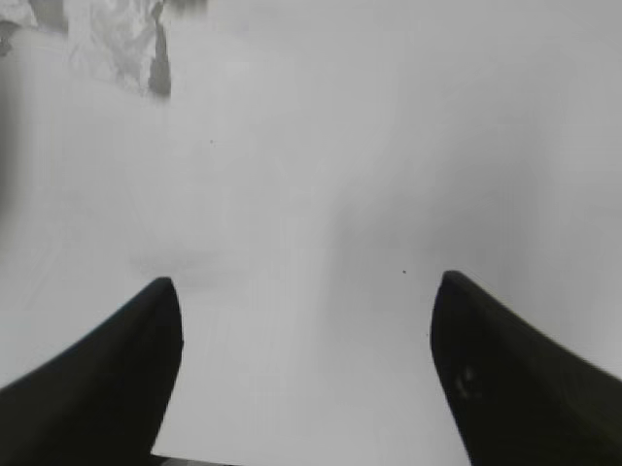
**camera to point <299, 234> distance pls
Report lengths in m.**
0.305

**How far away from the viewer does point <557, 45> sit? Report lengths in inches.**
11.0

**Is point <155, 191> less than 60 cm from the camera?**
Yes

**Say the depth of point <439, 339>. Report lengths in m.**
0.116

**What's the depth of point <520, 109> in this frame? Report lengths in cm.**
28.7

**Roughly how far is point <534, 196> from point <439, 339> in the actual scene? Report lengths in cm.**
21.4

